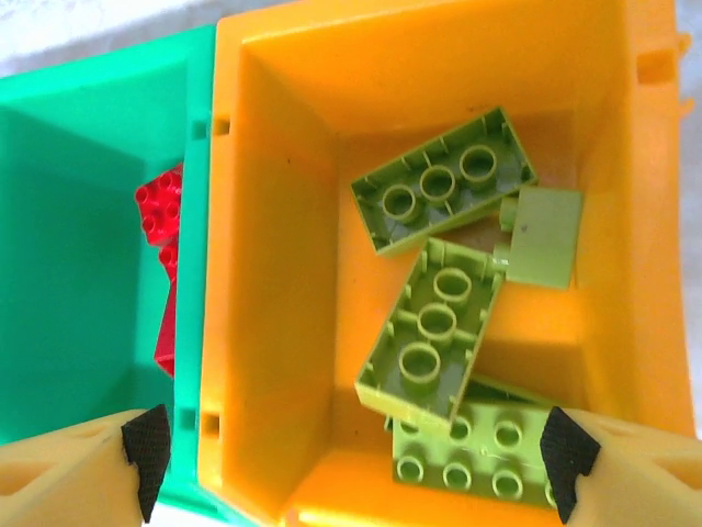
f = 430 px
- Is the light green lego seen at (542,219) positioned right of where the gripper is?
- yes
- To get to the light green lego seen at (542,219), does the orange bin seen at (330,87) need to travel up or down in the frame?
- down
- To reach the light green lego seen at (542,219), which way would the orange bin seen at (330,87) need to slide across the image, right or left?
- right
